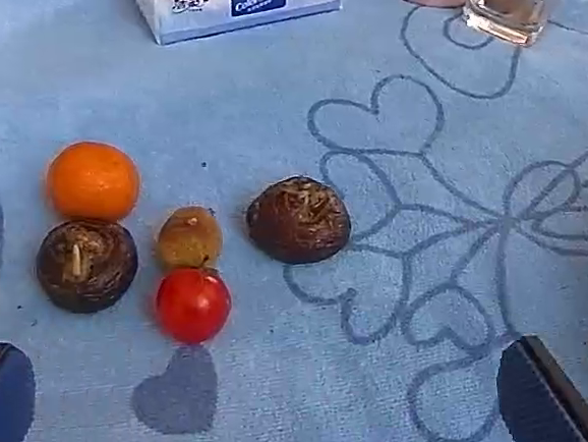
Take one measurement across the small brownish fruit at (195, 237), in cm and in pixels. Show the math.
Actual size ≈ 2.6 cm
Opposite edges: (155, 242), (222, 234)
Size in the image = √((222 − 155)² + (242 − 234)²) = 67 px
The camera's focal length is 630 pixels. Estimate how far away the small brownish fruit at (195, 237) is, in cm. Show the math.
Distance = focal length × actual size ÷ size in the image = 630 × 2.6 ÷ 67 = 24.4 cm
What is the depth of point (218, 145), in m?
0.301
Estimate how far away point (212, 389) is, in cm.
20.9
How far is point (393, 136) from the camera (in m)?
0.305
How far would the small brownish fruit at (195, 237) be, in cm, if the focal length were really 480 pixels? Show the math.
Distance = focal length × actual size ÷ size in the image = 480 × 2.6 ÷ 67 = 18.6 cm
